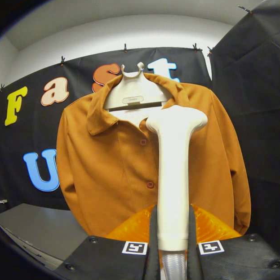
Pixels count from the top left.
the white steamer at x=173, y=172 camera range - 13 cm.
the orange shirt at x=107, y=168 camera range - 30 cm.
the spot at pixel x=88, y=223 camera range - 28 cm.
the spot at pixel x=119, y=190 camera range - 29 cm.
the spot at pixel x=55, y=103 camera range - 87 cm.
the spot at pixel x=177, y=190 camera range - 12 cm.
